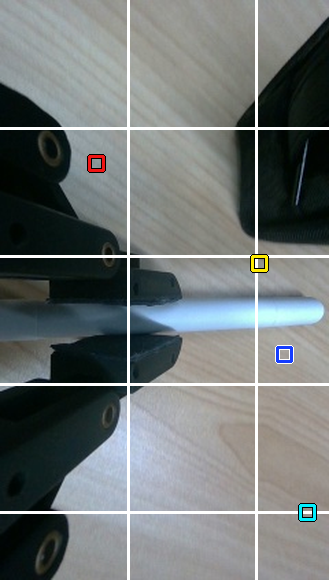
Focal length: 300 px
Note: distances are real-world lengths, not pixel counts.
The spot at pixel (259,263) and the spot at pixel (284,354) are 0.04 m apart.
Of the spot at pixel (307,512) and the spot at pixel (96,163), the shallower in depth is the spot at pixel (96,163).
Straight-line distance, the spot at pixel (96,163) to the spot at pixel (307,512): 0.18 m.
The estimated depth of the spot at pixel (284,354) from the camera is 0.14 m.
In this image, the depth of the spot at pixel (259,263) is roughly 0.13 m.
